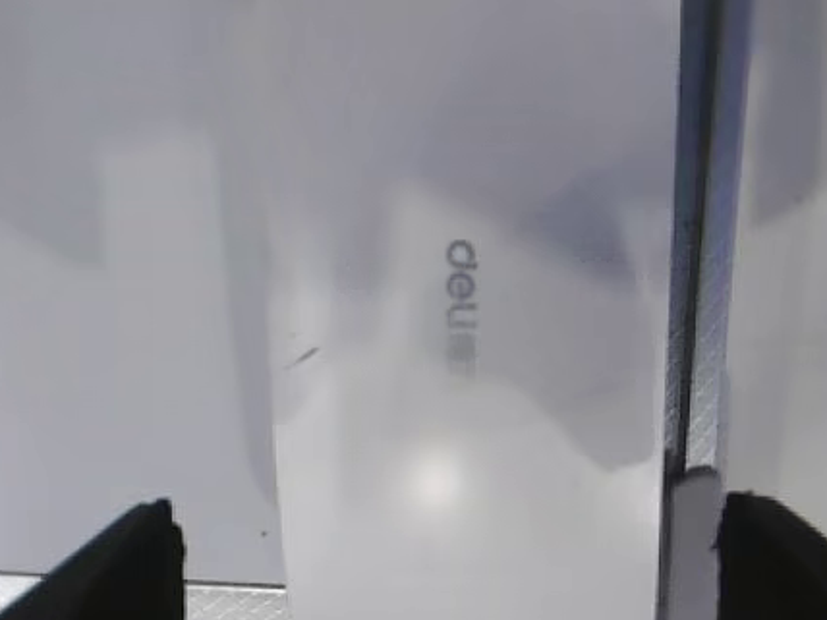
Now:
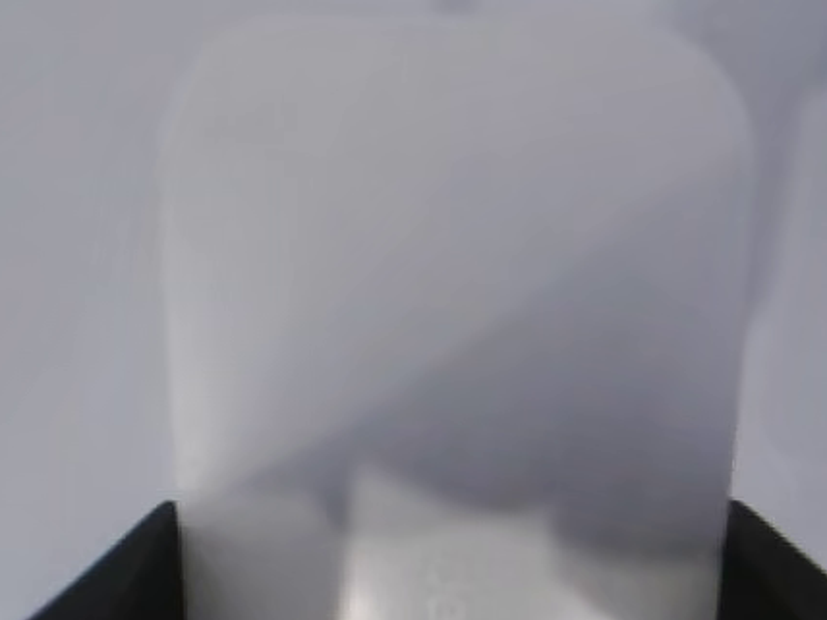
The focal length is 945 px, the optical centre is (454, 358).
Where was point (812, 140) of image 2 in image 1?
out of view
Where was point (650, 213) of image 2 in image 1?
out of view
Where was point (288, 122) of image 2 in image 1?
out of view
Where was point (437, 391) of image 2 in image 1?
out of view
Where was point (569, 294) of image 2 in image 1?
out of view
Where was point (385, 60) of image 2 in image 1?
out of view
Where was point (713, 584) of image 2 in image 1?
on the gripper
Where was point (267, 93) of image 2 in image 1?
out of view
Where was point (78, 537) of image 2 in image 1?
out of view
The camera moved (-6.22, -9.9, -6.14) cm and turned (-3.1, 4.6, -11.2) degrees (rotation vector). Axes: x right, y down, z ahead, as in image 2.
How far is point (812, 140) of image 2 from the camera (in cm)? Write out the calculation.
Same point in image 1: out of view, so can't triangulate
Depth by eye ≈ 18.7 cm
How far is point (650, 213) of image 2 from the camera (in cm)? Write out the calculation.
Same point in image 1: out of view, so can't triangulate
Depth by eye ≈ 9.6 cm
